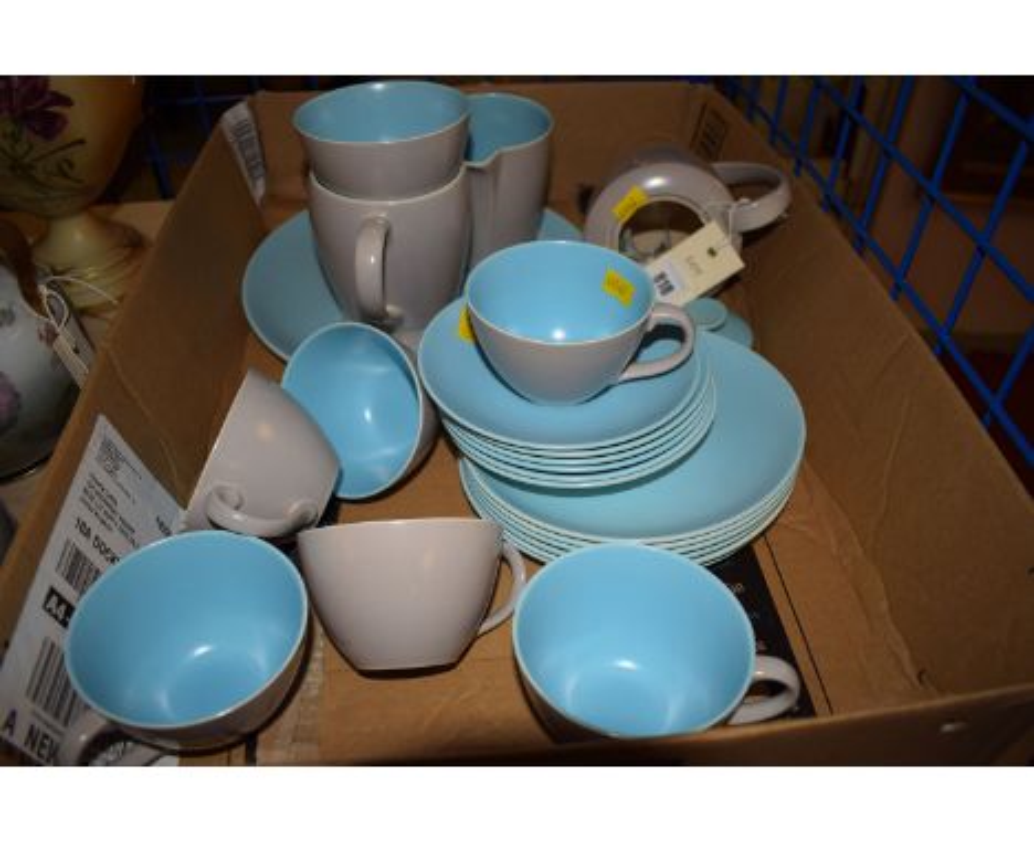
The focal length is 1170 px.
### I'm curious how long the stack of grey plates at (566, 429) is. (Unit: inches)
5.0

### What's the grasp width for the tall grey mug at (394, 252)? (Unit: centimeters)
7.6

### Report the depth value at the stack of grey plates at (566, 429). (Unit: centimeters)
53.9

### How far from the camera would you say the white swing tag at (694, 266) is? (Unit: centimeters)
65.1

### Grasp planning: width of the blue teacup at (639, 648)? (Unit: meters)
0.085

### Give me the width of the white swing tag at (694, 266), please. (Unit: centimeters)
3.2

